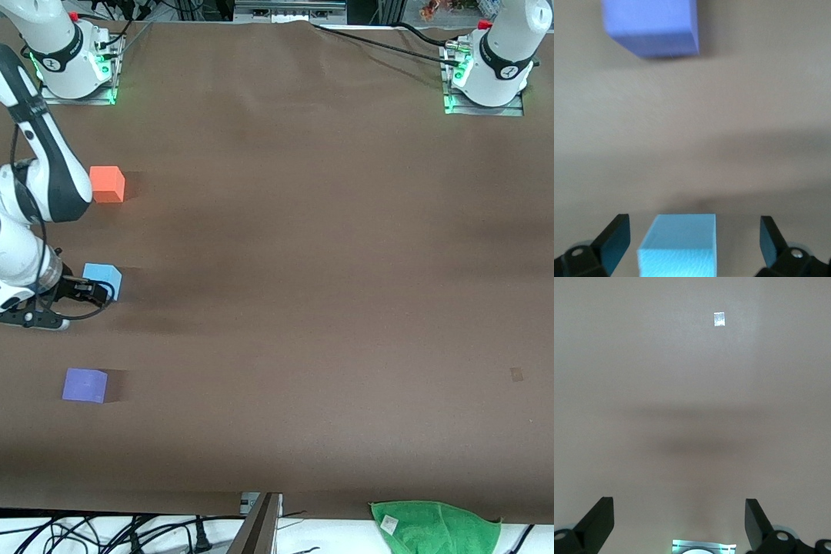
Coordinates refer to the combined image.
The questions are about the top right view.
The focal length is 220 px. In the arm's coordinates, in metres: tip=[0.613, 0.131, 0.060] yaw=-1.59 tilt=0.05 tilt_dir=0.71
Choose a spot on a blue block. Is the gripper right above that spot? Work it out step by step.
Blue block: at (679, 244)
Spot straight below the gripper: (702, 193)
Gap right in the picture ≈ -0.014 m
Gap up in the picture ≈ -0.020 m
Picture right, in the arm's axes = (cos(yaw), sin(yaw)) = (cos(-1.59), sin(-1.59)) = (-0.019, -1.000)
Picture up, in the arm's axes = (-sin(yaw), cos(yaw)) = (1.000, -0.019)
Move = gap right × picture right + gap up × picture up = -0.014 × (-0.019, -1.000) + (-0.020) × (1.000, -0.019) = (-0.020, 0.014) m
New position = tip + move = (0.613, 0.131) + (-0.020, 0.014) = (0.593, 0.145) m
Distance to move = √((-0.020)² + 0.014²) = 0.024 m
Lined up (within 0.02 m)? 0.024 ≥ 0.02, so no
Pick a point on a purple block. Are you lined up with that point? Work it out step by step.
Purple block: at (653, 25)
Spot straight below the gripper: (702, 193)
Gap right in the picture ≈ -0.029 m
Gap up in the picture ≈ 0.138 m
Picture right, in the arm's axes = (cos(yaw), sin(yaw)) = (cos(-1.59), sin(-1.59)) = (-0.019, -1.000)
Picture up, in the arm's axes = (-sin(yaw), cos(yaw)) = (1.000, -0.019)
Move = gap right × picture right + gap up × picture up = -0.029 × (-0.019, -1.000) + 0.138 × (1.000, -0.019) = (0.139, 0.026) m
New position = tip + move = (0.613, 0.131) + (0.139, 0.026) = (0.752, 0.157) m
Distance to move = √(0.139² + 0.026²) = 0.141 m
Lined up (within 0.02 m)? 0.141 ≥ 0.02, so no
